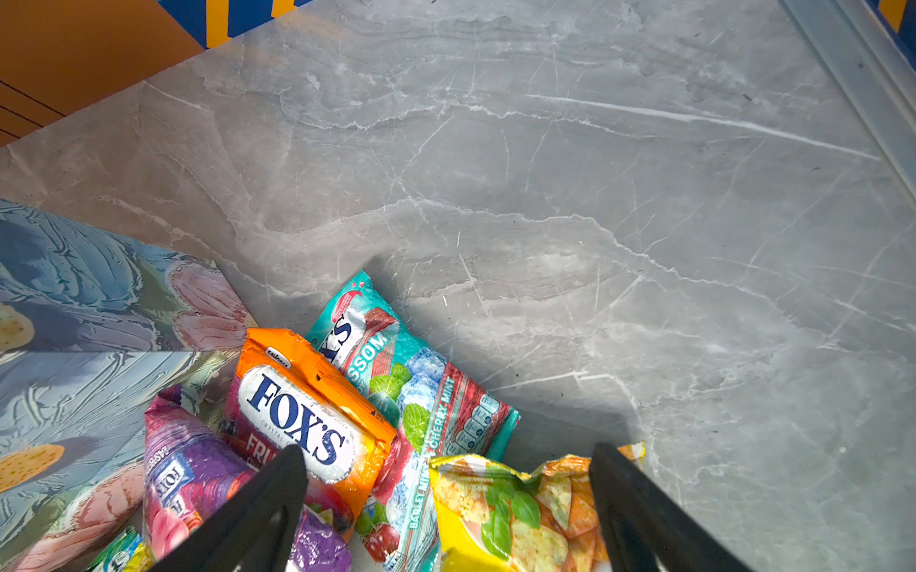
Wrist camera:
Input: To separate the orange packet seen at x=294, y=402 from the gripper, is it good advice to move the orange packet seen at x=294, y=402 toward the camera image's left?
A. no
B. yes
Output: B
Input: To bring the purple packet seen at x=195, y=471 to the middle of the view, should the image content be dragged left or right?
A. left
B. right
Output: B
